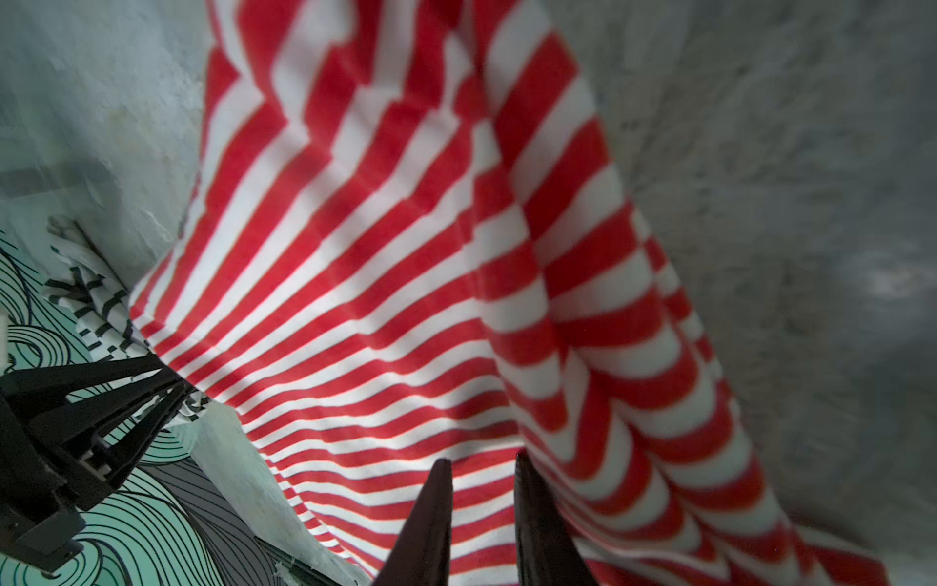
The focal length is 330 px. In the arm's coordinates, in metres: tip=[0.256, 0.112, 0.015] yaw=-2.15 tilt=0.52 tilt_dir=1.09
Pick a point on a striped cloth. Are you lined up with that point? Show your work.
Striped cloth: pixel (339, 334)
Where the gripper would land: (484, 461)
Gap right in the image: about -0.048 m
Gap up in the image: about 0.031 m
Image right, in the arm's axes = (cos(yaw), sin(yaw)) = (cos(-2.15), sin(-2.15)) = (-0.547, -0.837)
Image up, in the arm's axes = (-sin(yaw), cos(yaw)) = (0.837, -0.547)
Move = gap right * image right + gap up * image up = -0.048 * (-0.547, -0.837) + 0.031 * (0.837, -0.547) = (0.052, 0.023) m
Goal = tip + move = (0.256, 0.112) + (0.052, 0.023) = (0.308, 0.135) m
Distance to move = sqrt(0.052^2 + 0.023^2) = 0.057 m
Lined up (within 0.02 m)? 0.057 >= 0.02, so no
